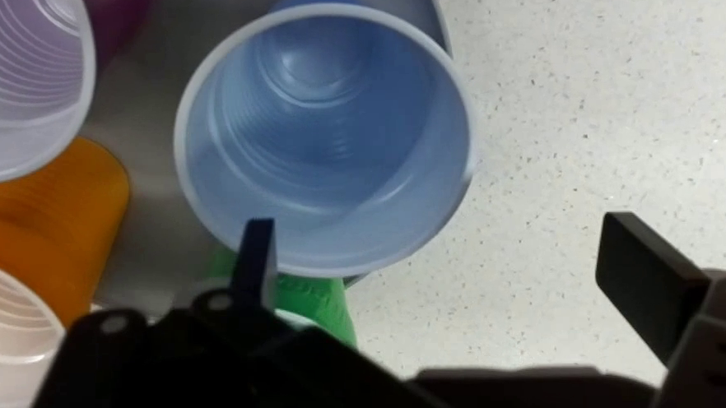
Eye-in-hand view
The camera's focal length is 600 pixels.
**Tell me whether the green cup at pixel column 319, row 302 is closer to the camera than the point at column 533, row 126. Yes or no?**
Yes

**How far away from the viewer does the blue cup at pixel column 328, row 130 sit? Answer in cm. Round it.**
28 centimetres

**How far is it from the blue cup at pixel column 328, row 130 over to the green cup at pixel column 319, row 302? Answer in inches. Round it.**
3 inches

